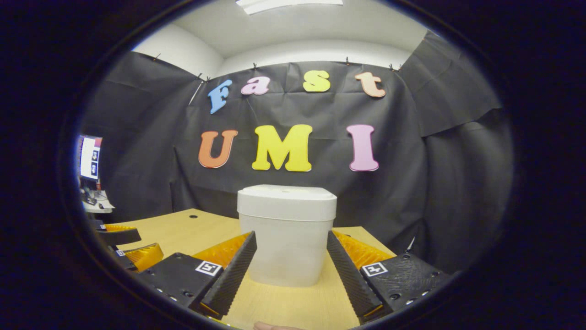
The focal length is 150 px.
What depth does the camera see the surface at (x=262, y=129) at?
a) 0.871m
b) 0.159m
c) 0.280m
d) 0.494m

a) 0.871m

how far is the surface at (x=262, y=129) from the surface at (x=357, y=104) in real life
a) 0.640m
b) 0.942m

a) 0.640m

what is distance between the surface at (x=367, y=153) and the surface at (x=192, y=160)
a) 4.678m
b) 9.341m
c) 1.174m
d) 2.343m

c) 1.174m

